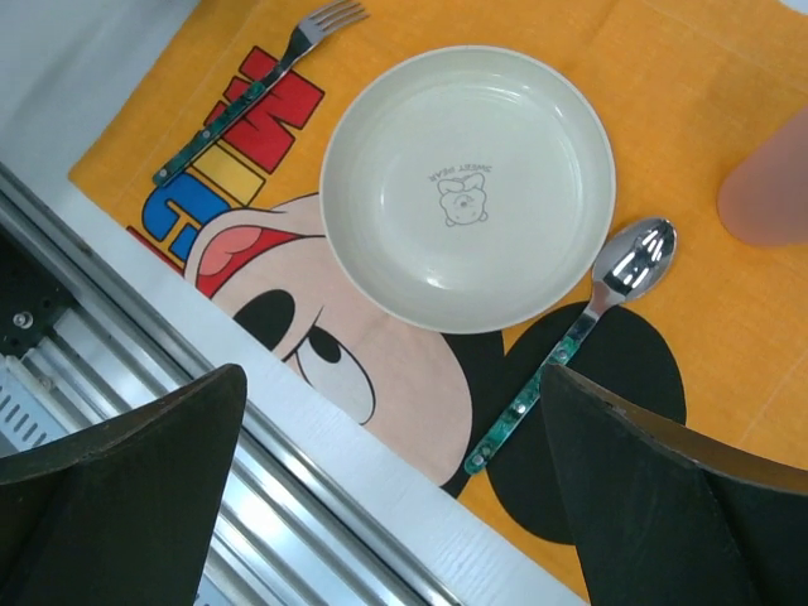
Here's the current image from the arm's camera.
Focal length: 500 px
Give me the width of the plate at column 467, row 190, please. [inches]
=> 8.0 in
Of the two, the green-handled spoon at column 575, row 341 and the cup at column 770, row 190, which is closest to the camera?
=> The cup
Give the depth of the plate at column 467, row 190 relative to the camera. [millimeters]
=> 357 mm
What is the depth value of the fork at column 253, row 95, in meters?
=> 0.384 m
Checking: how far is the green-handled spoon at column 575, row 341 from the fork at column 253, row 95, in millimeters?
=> 304 mm
